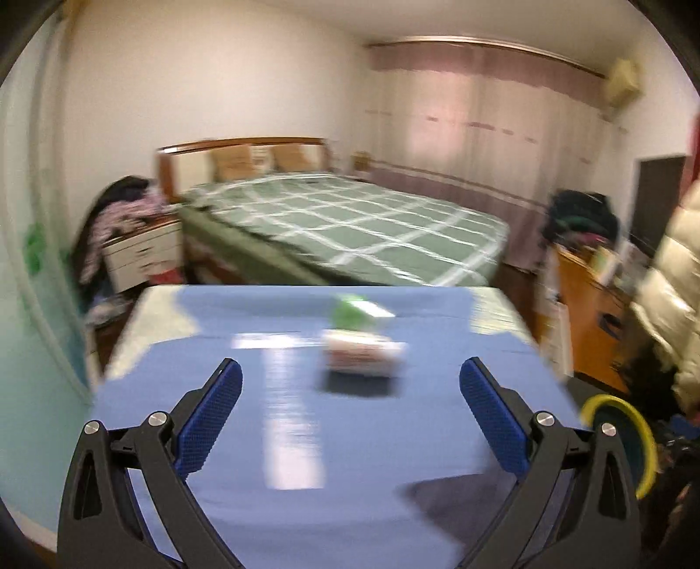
Of the green checked cover at x=350, y=219 and the white strip at x=291, y=420, the one nearer the lens is the white strip.
The camera sees the small white container at x=363, y=357 at a depth of 275mm.
Going straight from the small white container at x=363, y=357 to the green checked cover at x=350, y=219 covers 1300mm.
When the green scrap at x=350, y=309 and the spot at x=383, y=351 are compared by distance to the camera, the closer is the spot at x=383, y=351.
Between the blue table cloth at x=306, y=504 and the spot at x=212, y=237, the lens is nearest to the blue table cloth at x=306, y=504.
The camera is separated from the spot at x=333, y=74 by 2484mm.
The distance separating the green scrap at x=350, y=309 and the blue table cloth at x=306, y=504 is roughly 228mm.
The distance from the camera to the spot at x=173, y=342 is 306mm.
